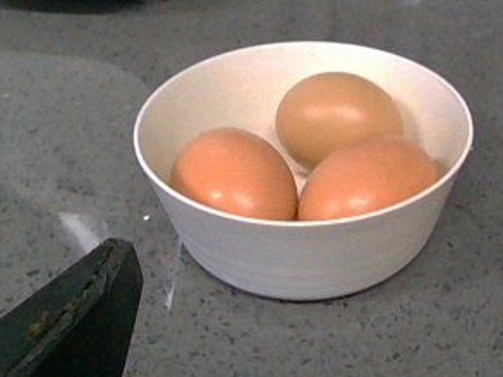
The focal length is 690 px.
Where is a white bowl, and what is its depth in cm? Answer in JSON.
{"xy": [282, 261], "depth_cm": 20.8}
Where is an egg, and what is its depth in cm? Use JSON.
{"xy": [229, 168], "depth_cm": 22.8}
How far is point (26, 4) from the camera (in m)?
0.446
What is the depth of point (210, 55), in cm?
39.0
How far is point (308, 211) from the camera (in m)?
0.224
